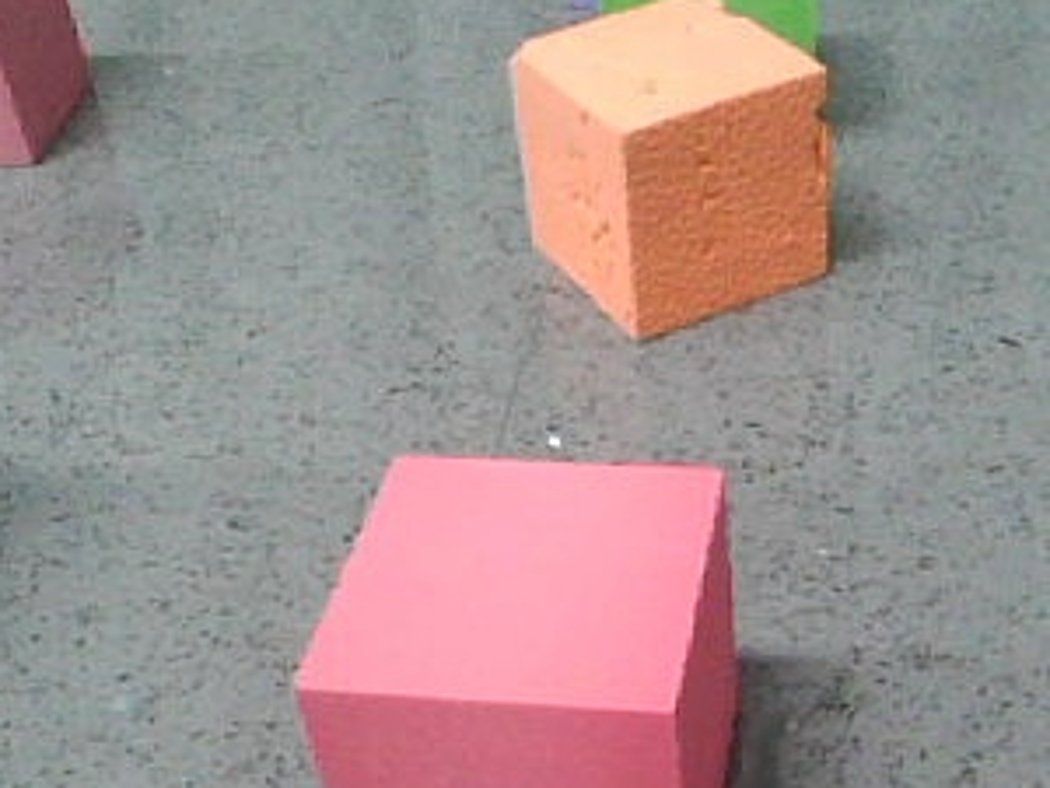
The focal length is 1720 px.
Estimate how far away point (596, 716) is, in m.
0.266
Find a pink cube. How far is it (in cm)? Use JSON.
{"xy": [519, 684], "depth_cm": 27.0}
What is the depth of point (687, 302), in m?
0.448
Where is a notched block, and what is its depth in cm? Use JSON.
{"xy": [673, 134], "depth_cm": 41.6}
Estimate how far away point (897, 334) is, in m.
0.443
